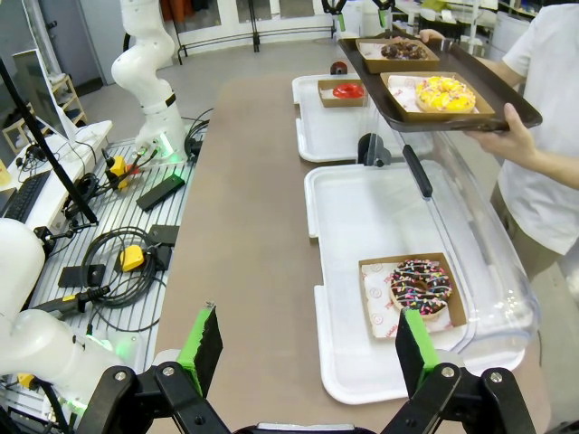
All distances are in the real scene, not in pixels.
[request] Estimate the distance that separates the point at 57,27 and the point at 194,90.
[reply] 2.32m
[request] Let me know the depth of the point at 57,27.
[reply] 2.86m
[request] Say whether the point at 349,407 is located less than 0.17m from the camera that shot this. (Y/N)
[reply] N
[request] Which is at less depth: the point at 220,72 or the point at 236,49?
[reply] The point at 220,72
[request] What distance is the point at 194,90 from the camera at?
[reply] 3.11m
